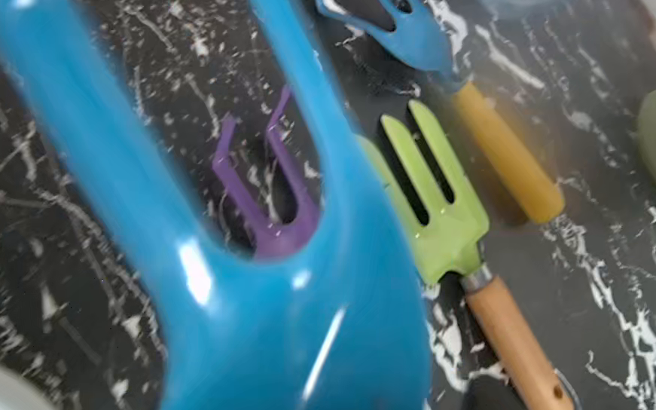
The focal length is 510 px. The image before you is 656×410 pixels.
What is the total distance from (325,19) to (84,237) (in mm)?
169

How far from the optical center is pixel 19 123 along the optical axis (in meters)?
0.20

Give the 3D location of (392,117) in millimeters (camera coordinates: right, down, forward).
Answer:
(39, -51, 300)

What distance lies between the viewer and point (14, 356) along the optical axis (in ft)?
0.64

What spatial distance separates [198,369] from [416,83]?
214 mm

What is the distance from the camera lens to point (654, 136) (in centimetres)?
40.5

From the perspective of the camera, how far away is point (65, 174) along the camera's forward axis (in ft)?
0.69

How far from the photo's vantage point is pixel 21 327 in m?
0.20

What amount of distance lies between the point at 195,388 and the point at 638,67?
474 millimetres

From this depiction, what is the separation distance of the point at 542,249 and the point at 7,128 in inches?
12.16

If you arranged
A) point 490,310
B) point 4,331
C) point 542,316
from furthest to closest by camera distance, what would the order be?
point 542,316
point 490,310
point 4,331

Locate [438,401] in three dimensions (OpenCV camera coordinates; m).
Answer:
(0.058, 0.093, 0.281)

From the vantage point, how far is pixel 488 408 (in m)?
0.09

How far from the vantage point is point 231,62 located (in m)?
0.25

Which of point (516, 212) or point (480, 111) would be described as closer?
point (480, 111)

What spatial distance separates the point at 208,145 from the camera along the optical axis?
241 millimetres

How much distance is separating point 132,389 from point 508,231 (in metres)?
0.23

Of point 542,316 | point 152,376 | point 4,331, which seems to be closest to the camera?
point 4,331

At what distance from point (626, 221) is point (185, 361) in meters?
0.35

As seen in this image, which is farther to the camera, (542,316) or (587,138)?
(587,138)

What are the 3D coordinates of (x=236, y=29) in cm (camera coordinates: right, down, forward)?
(-4.8, -8.8, 25.7)

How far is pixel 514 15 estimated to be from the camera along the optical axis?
36.1 centimetres

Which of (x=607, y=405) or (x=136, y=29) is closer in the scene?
(x=136, y=29)
